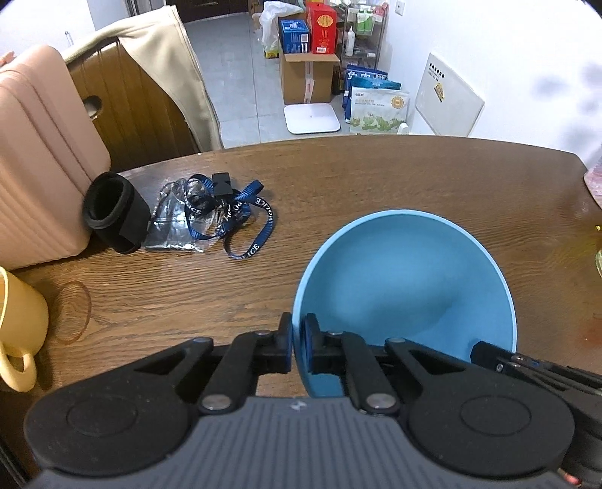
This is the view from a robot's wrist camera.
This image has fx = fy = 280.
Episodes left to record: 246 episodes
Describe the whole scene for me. A black gripper reaches over a wooden table towards a rounded blue object. Other things on the table include a mug, a black cylindrical item and a lanyard beside a clear plastic bag, with a suitcase on the left. Behind the table are a chair with a cream cloth over it, a tiled floor, and boxes and packets near a white wall.
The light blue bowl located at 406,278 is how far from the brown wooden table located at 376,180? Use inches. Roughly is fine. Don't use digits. seven inches
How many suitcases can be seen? There is one suitcase in view.
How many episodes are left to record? There are 246 episodes left to record.
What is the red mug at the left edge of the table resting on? The mug at the left edge is yellow, not red, and it rests on the wooden table.
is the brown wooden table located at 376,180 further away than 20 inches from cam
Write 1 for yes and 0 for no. 0
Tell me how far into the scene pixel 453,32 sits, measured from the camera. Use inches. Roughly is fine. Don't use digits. twenty-nine inches
